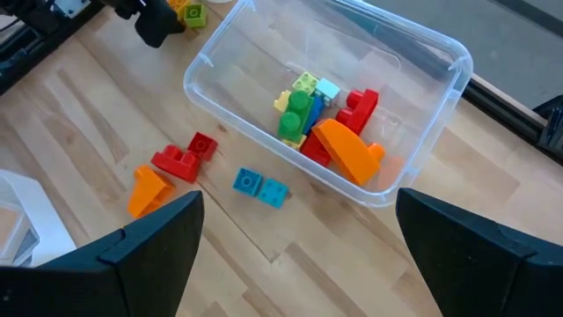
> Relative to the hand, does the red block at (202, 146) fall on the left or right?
left
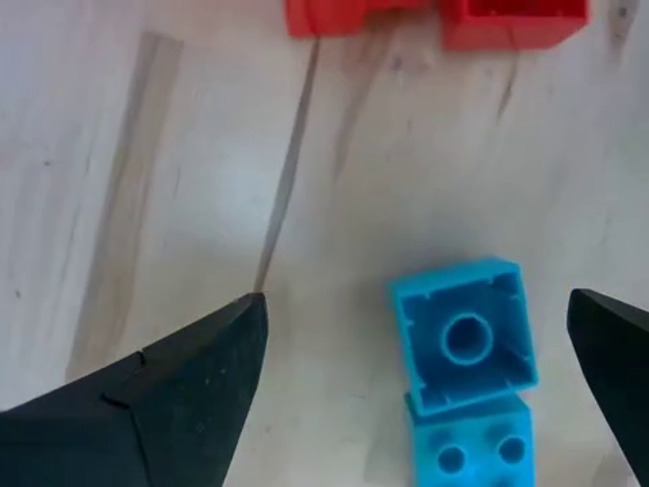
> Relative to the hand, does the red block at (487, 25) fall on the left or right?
right
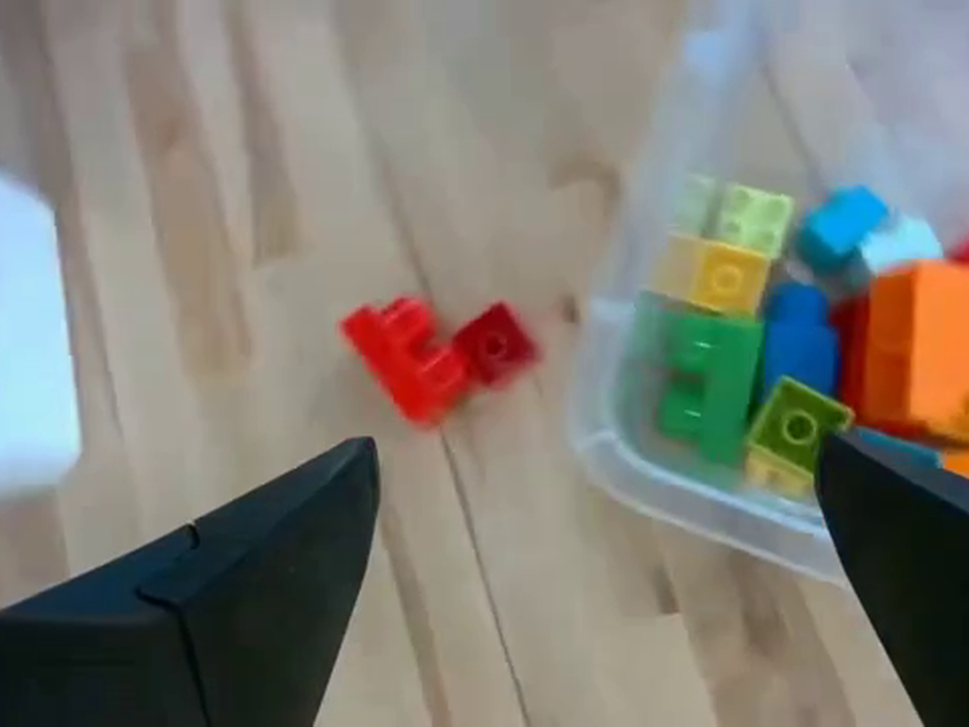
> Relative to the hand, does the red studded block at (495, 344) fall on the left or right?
left
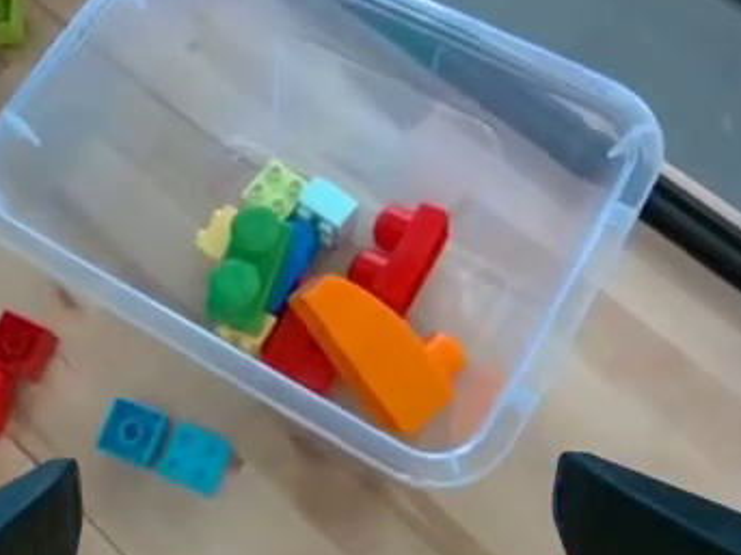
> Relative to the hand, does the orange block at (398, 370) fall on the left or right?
right
